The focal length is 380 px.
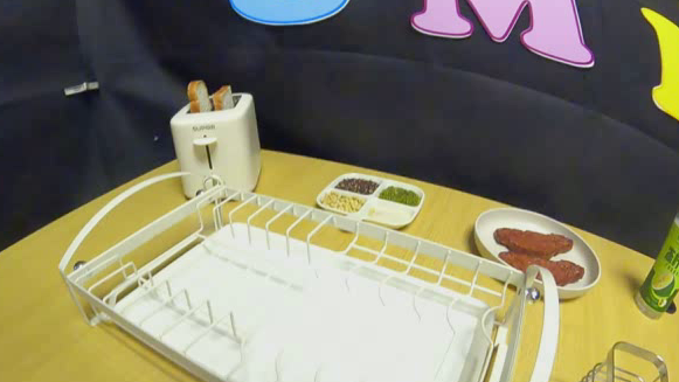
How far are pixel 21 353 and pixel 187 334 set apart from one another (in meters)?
0.19

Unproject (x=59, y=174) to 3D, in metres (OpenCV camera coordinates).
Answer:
(-0.711, -0.090, 0.809)

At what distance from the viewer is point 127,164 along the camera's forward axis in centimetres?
92.2

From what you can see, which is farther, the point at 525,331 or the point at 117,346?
the point at 525,331

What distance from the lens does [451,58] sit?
25.68 inches

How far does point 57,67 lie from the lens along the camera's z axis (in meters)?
0.76

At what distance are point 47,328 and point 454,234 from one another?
53.8 centimetres

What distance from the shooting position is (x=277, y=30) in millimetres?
737

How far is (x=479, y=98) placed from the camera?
664 mm

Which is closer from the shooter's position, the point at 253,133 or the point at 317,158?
the point at 253,133

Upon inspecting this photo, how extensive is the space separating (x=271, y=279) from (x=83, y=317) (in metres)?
0.22

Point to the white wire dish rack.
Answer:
[316, 330]

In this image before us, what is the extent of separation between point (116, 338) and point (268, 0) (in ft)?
2.49

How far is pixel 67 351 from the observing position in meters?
0.27

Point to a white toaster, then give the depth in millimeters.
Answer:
(214, 144), 528 millimeters

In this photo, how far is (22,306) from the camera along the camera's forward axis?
324mm

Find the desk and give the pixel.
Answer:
(30, 377)

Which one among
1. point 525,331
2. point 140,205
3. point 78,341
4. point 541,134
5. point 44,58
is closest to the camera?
point 78,341

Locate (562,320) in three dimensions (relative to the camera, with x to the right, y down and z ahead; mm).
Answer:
(272, 145, 369)

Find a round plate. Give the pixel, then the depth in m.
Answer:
(494, 222), 0.552 m

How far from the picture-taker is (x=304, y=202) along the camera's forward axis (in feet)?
1.96

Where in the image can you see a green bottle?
(673, 255)
